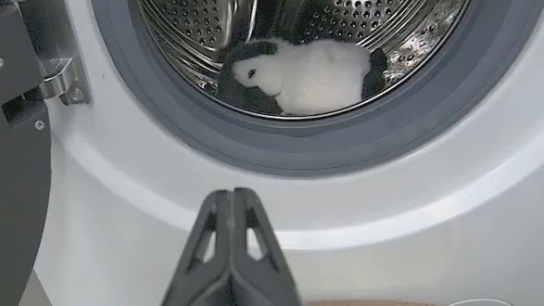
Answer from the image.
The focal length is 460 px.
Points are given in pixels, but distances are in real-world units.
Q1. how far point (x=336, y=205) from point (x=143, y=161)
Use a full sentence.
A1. In the real scene, point (x=336, y=205) and point (x=143, y=161) are separated by 19.6 centimetres, point to point.

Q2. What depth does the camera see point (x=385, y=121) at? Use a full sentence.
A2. From the viewpoint of this photo, point (x=385, y=121) is 44.2 centimetres away.

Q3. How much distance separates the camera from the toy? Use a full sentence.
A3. The z-distance from the camera to the toy is 56.2 centimetres.

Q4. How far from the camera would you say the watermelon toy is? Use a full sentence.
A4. I can't spot any watermelon toy.

